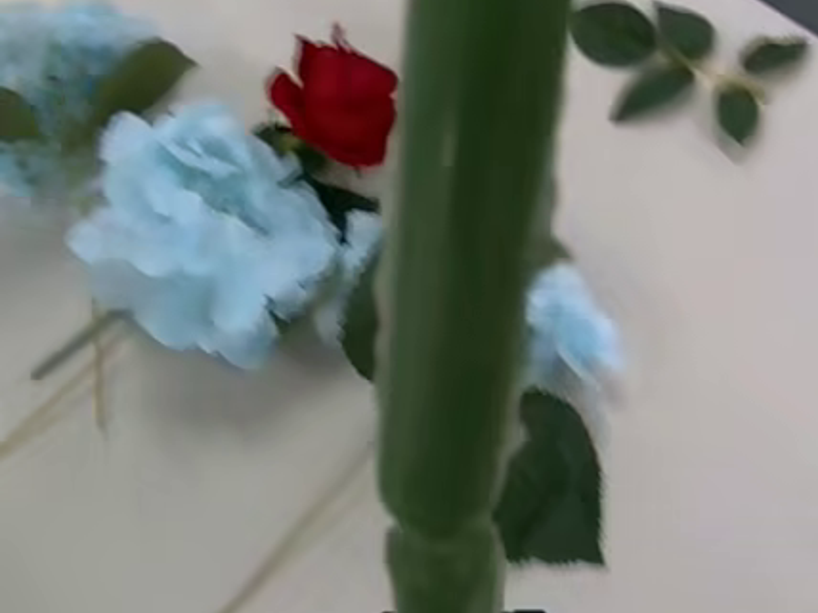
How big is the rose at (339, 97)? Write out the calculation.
Physical span ≈ 6.9 cm
Endpoints: (297, 68), (389, 132)
Span in the image = √((389 - 297)² + (132 - 68)²) = 112 px
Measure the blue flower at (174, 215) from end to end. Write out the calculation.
Physical span ≈ 15.3 cm
Endpoints: (100, 154), (295, 314)
Span in the image = √((295 - 100)² + (314 - 154)²) = 252 px
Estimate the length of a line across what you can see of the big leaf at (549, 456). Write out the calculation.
Physical span ≈ 8.6 cm
Endpoints: (549, 394), (549, 562)
Span in the image = 562 - 394 = 168 px
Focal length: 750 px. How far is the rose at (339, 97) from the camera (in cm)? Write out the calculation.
Depth = focal length × physical span / span in the image = 750 × 6.9 / 112 = 46.2 cm
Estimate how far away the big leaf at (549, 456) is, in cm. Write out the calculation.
Depth = focal length × physical span / span in the image = 750 × 8.6 / 168 = 38.4 cm
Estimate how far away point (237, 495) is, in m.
0.440
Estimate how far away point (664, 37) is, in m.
0.487
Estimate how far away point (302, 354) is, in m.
0.465
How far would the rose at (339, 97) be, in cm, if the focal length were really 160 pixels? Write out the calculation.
Depth = focal length × physical span / span in the image = 160 × 6.9 / 112 = 9.9 cm
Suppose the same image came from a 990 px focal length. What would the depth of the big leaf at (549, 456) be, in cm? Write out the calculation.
Depth = focal length × physical span / span in the image = 990 × 8.6 / 168 = 50.7 cm
